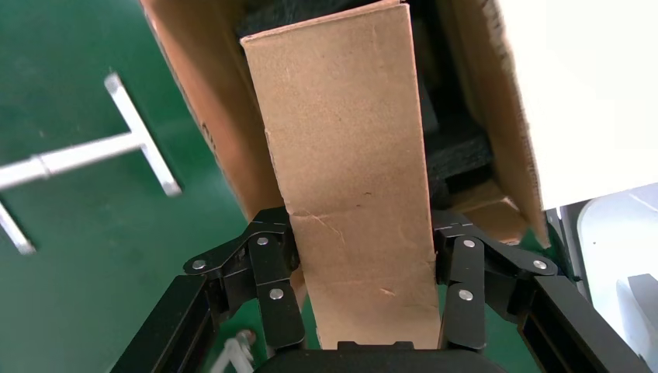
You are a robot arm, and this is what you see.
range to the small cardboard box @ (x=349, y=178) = 12.2 centimetres
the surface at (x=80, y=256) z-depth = 149.2 centimetres
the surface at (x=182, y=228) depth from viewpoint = 132.3 centimetres
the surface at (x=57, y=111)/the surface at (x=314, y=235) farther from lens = the surface at (x=57, y=111)
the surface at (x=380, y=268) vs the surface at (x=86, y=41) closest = the surface at (x=380, y=268)
